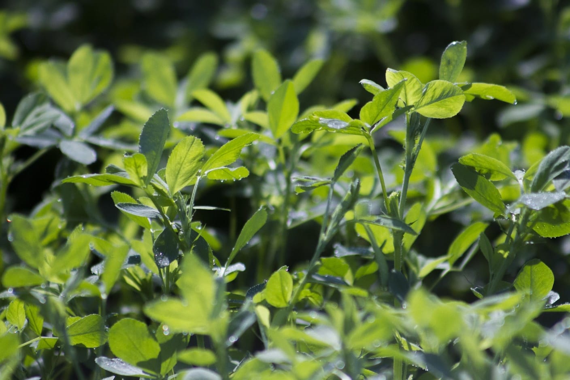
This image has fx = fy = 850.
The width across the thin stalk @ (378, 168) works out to 2 mm.
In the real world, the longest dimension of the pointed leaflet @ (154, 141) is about 25 mm.
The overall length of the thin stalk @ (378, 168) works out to 25 mm.
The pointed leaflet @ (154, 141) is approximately 9 mm in width.
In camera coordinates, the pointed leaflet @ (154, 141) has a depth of 281 mm.
